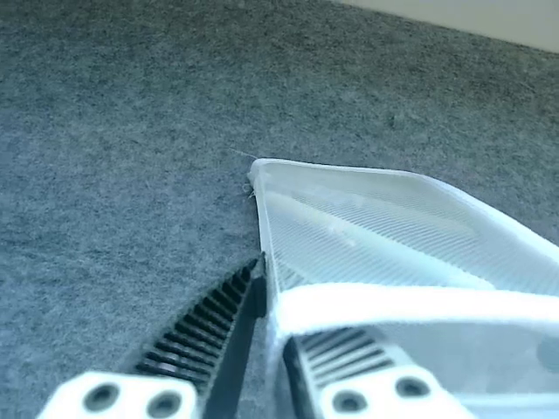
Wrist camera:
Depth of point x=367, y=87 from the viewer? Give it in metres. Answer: 0.363 m
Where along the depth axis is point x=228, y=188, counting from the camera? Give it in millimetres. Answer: 292 mm
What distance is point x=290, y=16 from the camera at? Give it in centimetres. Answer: 39.3 cm
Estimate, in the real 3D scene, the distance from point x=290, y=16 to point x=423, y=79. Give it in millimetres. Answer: 144 mm
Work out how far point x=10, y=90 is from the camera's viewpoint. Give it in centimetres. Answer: 30.0 cm
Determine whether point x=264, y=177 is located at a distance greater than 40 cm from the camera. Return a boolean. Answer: False
